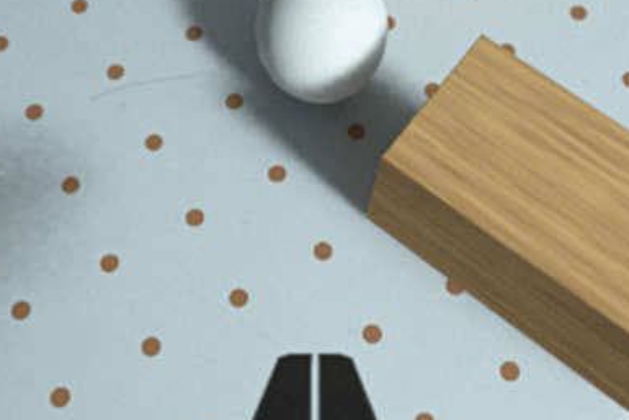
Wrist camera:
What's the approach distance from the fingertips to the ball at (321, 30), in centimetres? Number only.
9.9

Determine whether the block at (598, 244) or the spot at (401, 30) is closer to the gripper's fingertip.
block at (598, 244)

